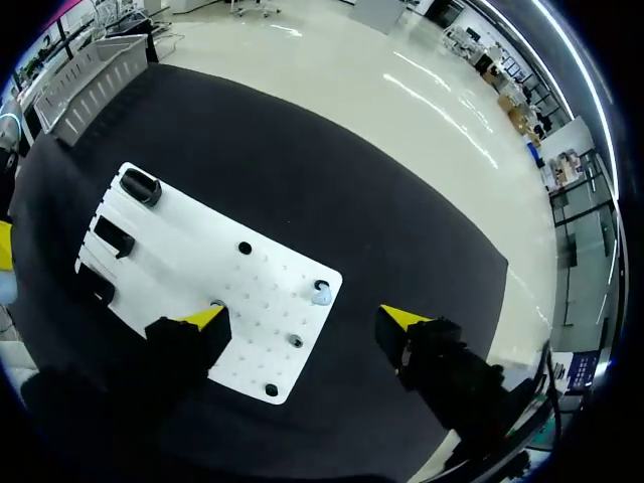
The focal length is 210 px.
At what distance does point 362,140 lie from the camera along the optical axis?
0.27m

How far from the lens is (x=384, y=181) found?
0.856 feet

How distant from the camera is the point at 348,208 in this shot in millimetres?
238

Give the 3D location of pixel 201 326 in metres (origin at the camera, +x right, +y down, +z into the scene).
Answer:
(-0.044, 0.037, 0.072)

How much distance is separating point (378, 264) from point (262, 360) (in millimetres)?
162

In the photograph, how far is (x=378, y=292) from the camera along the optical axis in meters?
0.22

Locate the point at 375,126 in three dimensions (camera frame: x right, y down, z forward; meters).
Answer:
(0.100, -0.167, 0.285)

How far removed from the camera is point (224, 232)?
0.20 meters

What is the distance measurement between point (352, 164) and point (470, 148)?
13.87 inches

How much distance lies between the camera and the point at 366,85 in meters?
0.31

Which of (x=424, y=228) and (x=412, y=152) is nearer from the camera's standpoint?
(x=424, y=228)

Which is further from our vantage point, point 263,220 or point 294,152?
point 294,152

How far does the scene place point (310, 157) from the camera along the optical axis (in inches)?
9.52

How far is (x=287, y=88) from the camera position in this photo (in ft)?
0.87

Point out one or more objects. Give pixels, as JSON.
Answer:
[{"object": "pale earbud", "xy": [320, 294]}]

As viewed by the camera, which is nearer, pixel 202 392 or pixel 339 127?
pixel 202 392

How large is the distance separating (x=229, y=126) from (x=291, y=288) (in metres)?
0.21

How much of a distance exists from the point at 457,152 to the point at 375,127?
20.5 cm
